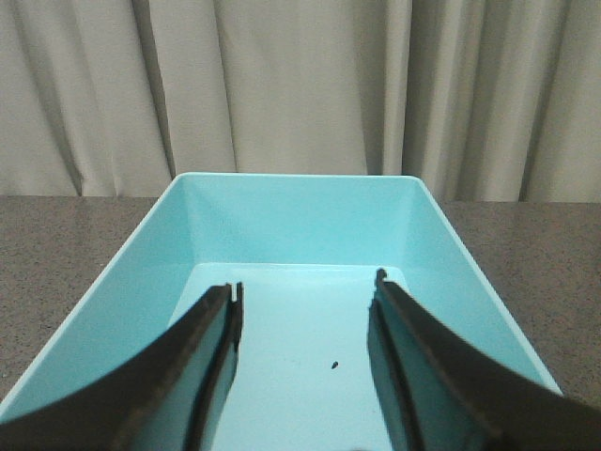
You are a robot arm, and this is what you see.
Which object lies further away from the lens, the surface at column 453, row 110 or the surface at column 30, row 349? Tell me briefly.
Answer: My answer is the surface at column 453, row 110.
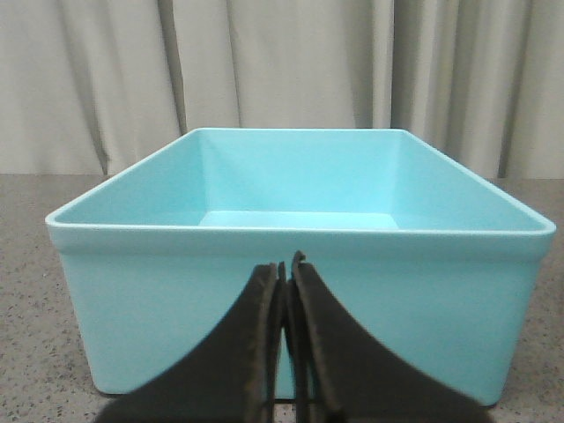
Which object lies further away from the lens, the surface at column 19, row 371 or the surface at column 302, row 40? Tell me briefly.
Answer: My answer is the surface at column 302, row 40.
